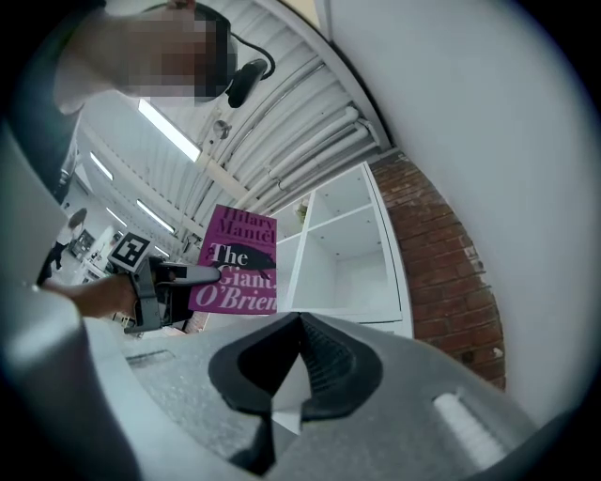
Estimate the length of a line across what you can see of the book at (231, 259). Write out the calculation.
Actual size ≈ 15.9 cm
Edges: (199, 257), (276, 263)
Apparent size = √((276 − 199)² + (263 − 257)²) = 77 px
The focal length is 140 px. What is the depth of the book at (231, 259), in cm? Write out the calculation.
Depth = focal length × actual size / apparent size = 140 × 15.9 / 77 = 28.9 cm
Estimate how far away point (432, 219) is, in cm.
52.1
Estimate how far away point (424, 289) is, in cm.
40.5
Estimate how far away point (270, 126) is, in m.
1.324
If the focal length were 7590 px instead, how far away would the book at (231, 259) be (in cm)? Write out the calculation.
Depth = focal length × actual size / apparent size = 7590 × 15.9 / 77 = 1567.3 cm
